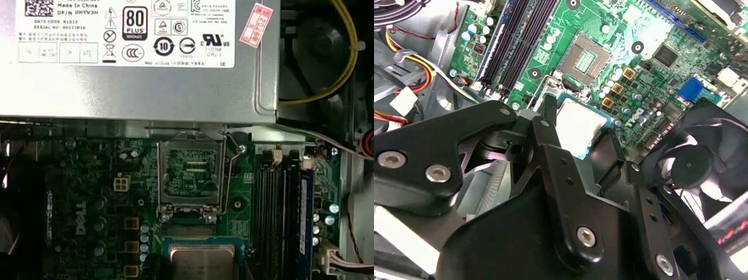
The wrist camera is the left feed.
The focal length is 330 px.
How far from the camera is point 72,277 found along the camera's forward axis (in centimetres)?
26.0

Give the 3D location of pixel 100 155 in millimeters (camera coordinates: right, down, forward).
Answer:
(-68, 12, 259)

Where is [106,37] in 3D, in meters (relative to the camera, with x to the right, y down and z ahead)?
(-0.028, -0.036, 0.117)

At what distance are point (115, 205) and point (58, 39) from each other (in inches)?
6.59

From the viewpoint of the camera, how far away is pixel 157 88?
0.118 metres

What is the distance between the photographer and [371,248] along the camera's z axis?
27.7 cm

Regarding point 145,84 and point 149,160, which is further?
point 149,160

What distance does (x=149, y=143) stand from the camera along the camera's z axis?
26.0 centimetres

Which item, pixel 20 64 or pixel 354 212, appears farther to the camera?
pixel 354 212

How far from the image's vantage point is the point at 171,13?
0.385ft

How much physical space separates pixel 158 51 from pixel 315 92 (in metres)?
0.193

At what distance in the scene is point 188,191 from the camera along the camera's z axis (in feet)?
0.853

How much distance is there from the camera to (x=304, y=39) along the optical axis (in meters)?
0.272

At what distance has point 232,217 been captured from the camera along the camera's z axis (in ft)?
0.860

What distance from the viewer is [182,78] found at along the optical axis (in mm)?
118

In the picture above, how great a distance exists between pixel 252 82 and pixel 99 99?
0.055 m

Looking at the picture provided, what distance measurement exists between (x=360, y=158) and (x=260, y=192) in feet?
0.287

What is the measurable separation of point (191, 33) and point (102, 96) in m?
0.039

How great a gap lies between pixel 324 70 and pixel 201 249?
193 mm

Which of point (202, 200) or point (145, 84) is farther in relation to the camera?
point (202, 200)

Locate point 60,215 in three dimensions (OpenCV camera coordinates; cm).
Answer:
(-9.9, 5.9, 25.9)
